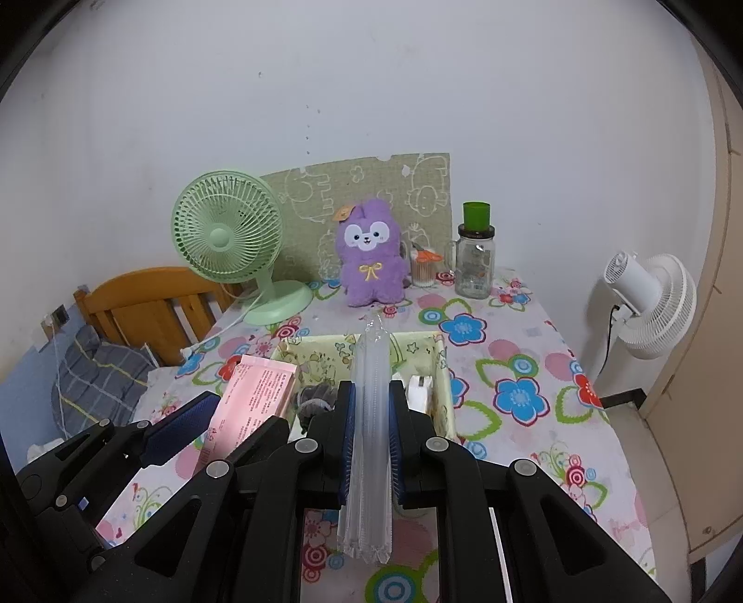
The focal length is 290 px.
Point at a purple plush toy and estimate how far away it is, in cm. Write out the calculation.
Location: (367, 241)
Edges: (339, 257), (399, 249)
Apparent size = sqrt((399 - 339)^2 + (257 - 249)^2) = 61 px
Real size: about 12.2 cm
Distance from the camera = focal length * real size / apparent size = 290 * 12.2 / 61 = 58.0 cm
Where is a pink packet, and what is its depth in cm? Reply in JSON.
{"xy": [256, 394], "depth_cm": 13.8}
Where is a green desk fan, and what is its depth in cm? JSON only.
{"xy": [228, 229], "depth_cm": 41.8}
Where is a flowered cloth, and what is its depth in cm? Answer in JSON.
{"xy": [524, 398], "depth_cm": 33.3}
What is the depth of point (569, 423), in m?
0.281
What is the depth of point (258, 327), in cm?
56.6
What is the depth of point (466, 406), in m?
0.342
